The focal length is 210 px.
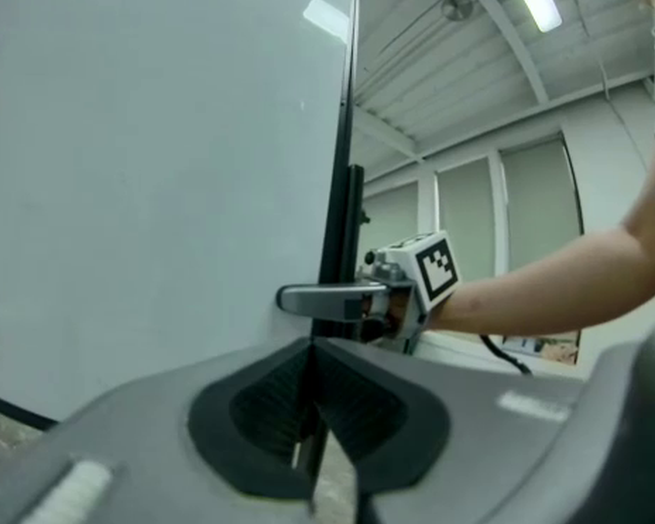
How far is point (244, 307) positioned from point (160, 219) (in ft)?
0.34

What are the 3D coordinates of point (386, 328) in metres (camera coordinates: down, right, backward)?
(0.070, 0.061, -0.220)

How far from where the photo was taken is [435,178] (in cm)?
238.4

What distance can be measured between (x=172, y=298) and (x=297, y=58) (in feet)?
0.99

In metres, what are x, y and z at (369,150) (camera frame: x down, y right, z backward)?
(-1.487, 0.591, -2.622)

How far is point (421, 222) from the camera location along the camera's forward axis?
248.5cm

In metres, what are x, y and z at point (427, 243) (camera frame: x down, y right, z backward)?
(-0.018, 0.107, -0.221)

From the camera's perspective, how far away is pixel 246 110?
16.5 centimetres

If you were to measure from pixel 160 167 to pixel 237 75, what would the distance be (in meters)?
0.13

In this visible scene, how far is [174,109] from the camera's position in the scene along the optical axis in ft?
0.41

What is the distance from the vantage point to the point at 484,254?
1934 millimetres

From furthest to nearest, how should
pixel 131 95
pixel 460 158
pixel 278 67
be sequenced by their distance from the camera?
pixel 460 158
pixel 278 67
pixel 131 95

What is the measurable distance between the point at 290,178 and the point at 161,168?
0.390 ft

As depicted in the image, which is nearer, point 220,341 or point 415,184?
point 220,341

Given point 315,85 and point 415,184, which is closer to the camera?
point 315,85

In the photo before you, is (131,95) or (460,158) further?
(460,158)

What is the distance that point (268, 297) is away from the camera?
19.6cm

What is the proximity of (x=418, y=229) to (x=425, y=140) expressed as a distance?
3.558 ft

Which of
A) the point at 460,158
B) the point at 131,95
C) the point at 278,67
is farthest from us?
the point at 460,158

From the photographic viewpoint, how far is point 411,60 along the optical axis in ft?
3.96

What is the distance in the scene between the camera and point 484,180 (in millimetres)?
1926

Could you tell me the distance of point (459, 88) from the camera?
4.591ft

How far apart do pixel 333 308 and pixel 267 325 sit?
65mm
